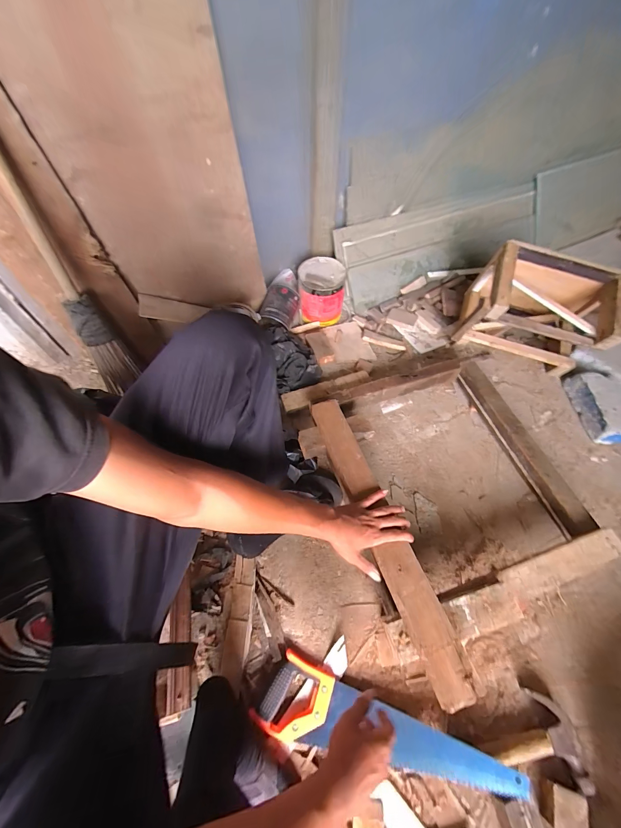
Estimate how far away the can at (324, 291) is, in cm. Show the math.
Edge pixels: (321, 256), (321, 326)
Physical size ≈ 23.3 cm
Apparent size = 326 - 256 = 70 px
Focal length ≈ 300 px
Distance = focal length * physical size / apparent size = 300 * 23.3 / 70 = 99.9 cm
